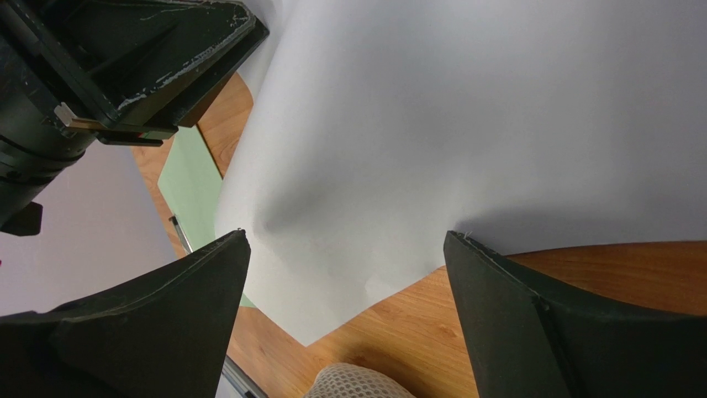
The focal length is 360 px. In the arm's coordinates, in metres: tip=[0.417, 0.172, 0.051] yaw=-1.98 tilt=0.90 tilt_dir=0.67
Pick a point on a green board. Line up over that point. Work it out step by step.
Green board: at (190, 177)
Where the gripper would land: (401, 210)
Offset right in the picture ≈ -0.325 m
Offset up in the picture ≈ -0.096 m (measured parallel to the ground, though from here the point appears above the landing spot)
Picture right, in the arm's axes = (cos(yaw), sin(yaw)) = (cos(-1.98), sin(-1.98)) = (-0.398, -0.917)
Picture up, in the arm's axes = (-sin(yaw), cos(yaw)) = (0.917, -0.398)
Move = offset right · picture right + offset up · picture up = -0.325 · (-0.398, -0.917) + (-0.096) · (0.917, -0.398) = (0.041, 0.336) m
Goal = tip + move = (0.417, 0.172) + (0.041, 0.336) = (0.458, 0.508) m
Length of the move = √(0.041² + 0.336²) = 0.338 m
Lined up already (within 0.02 m)? 0.338 ≥ 0.02, so no
